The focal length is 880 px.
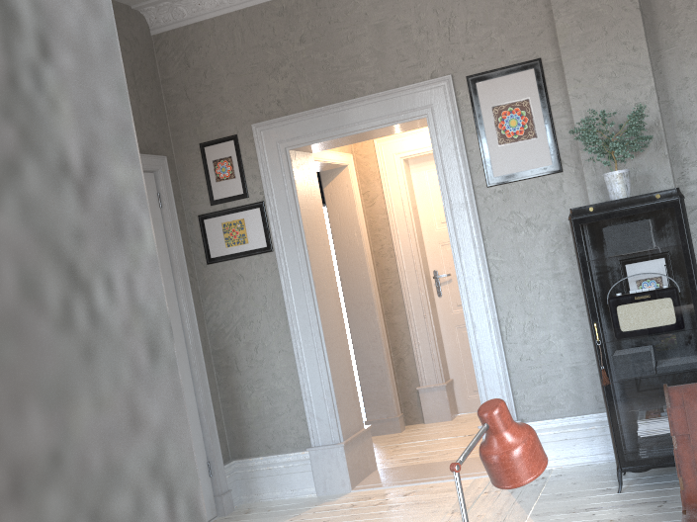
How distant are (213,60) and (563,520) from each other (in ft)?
11.7

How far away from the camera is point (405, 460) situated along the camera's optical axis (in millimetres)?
6099

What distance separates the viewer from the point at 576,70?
4.71m

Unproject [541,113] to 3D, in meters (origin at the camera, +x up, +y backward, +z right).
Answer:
(0.86, -4.99, 1.12)

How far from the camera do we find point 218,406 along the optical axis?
5.89 meters

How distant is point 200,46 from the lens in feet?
19.1

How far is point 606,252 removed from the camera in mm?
4305

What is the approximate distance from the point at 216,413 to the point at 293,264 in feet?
3.66

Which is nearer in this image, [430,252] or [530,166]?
[530,166]

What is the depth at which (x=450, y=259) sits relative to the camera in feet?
23.9

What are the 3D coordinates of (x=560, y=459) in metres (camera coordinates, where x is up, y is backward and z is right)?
(-1.16, -5.06, 1.24)

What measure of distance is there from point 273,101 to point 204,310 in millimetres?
1452

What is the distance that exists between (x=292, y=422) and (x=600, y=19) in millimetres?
3118

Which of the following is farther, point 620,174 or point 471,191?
point 471,191

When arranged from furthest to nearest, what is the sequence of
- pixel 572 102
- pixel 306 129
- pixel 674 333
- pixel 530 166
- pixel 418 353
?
pixel 418 353, pixel 306 129, pixel 530 166, pixel 572 102, pixel 674 333

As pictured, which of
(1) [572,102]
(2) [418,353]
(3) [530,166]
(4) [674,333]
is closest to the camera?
(4) [674,333]

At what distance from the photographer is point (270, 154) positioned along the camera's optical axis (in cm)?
565

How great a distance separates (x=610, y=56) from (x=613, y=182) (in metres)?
0.77

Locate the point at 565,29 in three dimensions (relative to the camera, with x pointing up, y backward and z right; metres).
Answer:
(1.28, -4.72, 1.19)

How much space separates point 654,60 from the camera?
474 cm

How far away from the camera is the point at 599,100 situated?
4676 mm

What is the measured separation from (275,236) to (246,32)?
1325 mm
